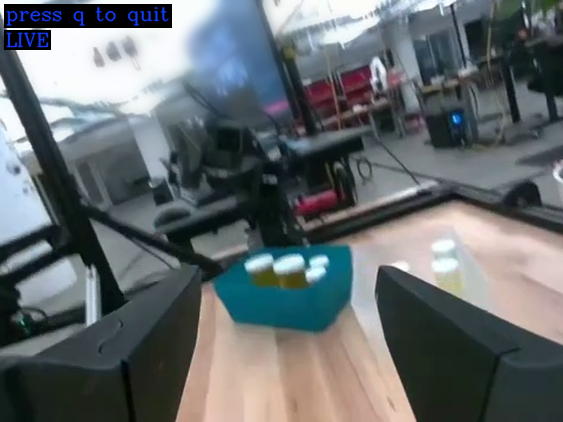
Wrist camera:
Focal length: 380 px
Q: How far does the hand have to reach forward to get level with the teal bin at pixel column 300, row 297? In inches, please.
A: 12.1 in
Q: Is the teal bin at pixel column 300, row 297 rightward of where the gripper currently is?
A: yes
